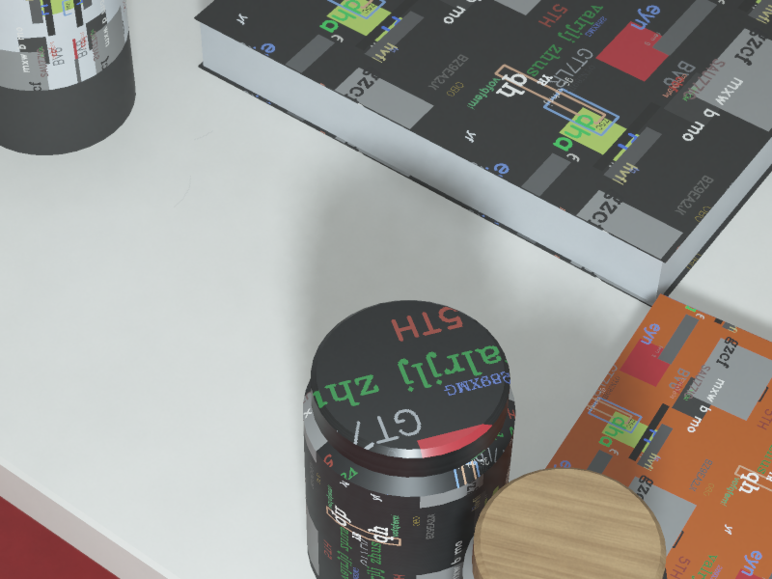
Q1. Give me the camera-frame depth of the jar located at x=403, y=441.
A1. about 64.5 centimeters

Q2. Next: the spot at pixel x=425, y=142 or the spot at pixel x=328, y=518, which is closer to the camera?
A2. the spot at pixel x=328, y=518

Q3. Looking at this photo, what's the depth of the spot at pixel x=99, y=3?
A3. about 83.3 centimeters

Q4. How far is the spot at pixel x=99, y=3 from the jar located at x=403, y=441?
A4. about 28.4 centimeters

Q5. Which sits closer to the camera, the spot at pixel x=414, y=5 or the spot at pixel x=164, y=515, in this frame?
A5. the spot at pixel x=164, y=515

